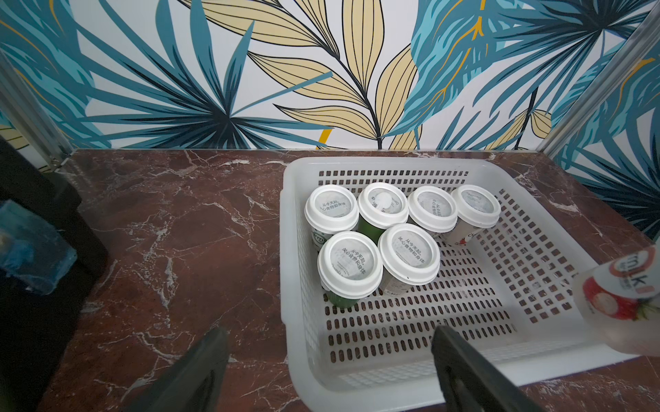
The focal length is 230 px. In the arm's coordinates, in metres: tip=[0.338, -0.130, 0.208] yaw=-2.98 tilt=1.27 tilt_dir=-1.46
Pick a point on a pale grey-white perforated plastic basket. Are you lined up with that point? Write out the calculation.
Pale grey-white perforated plastic basket: at (498, 292)
Spot straight below the gripper: (307, 384)
Error right in the image ≈ 0.282 m
Error up in the image ≈ 0.124 m
Image right, in the arm's axes = (cos(yaw), sin(yaw)) = (cos(-2.98), sin(-2.98)) = (-0.987, -0.161)
Image up, in the arm's axes = (-sin(yaw), cos(yaw)) = (0.161, -0.987)
Move = error right × image right + error up × image up = 0.282 × (-0.987, -0.161) + 0.124 × (0.161, -0.987) = (-0.258, -0.168) m
Goal = tip + move = (0.338, -0.130) + (-0.258, -0.168) = (0.080, -0.298) m
Length of the move = √((-0.258)² + (-0.168)²) = 0.308 m
Lined up (within 0.02 m)? 0.308 ≥ 0.02, so no
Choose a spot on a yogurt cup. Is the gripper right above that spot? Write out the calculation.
Yogurt cup: at (331, 206)
Spot straight below the gripper: (307, 384)
Error right in the image ≈ 0.021 m
Error up in the image ≈ 0.184 m
Image right, in the arm's axes = (cos(yaw), sin(yaw)) = (cos(-2.98), sin(-2.98)) = (-0.987, -0.161)
Image up, in the arm's axes = (-sin(yaw), cos(yaw)) = (0.161, -0.987)
Move = error right × image right + error up × image up = 0.021 × (-0.987, -0.161) + 0.184 × (0.161, -0.987) = (0.009, -0.185) m
Goal = tip + move = (0.338, -0.130) + (0.009, -0.185) = (0.347, -0.315) m
Length of the move = √(0.009² + (-0.185)²) = 0.185 m
Lined up (within 0.02 m)? 0.185 ≥ 0.02, so no
